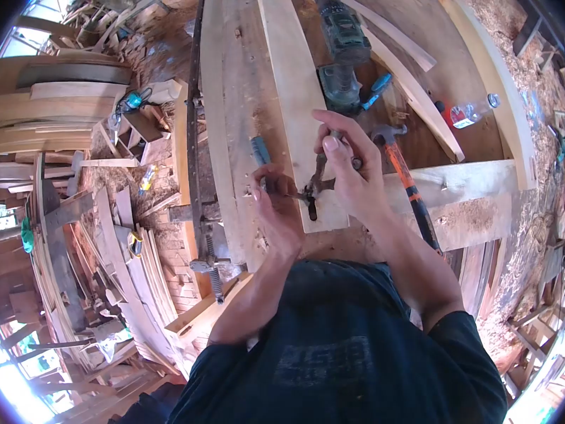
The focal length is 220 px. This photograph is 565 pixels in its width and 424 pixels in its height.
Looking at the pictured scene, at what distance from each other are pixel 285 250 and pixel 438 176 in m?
0.388

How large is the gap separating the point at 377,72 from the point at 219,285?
77.1 cm

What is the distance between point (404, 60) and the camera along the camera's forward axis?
1.373ft

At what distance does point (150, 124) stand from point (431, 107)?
1.173 meters

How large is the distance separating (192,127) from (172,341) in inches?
34.36

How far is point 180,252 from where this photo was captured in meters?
1.009

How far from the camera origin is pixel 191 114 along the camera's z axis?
549 mm

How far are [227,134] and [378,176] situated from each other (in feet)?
1.448

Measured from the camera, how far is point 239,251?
57.2 cm

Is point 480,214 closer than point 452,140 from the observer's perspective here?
No

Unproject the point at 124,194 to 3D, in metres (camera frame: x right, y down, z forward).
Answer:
(-0.925, -0.106, 1.022)

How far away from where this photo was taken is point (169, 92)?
861 mm

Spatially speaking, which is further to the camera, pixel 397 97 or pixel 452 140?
pixel 397 97

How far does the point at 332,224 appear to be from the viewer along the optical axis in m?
0.411

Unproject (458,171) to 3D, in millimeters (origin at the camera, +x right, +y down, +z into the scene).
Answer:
(414, -97, 379)

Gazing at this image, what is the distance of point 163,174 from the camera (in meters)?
0.983

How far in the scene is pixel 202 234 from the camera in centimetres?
58.1

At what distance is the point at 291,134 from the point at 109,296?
1698mm

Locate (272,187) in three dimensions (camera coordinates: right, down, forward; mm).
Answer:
(-14, -33, 289)

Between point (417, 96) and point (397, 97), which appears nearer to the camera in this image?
point (417, 96)

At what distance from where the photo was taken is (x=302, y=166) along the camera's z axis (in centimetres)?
40.9
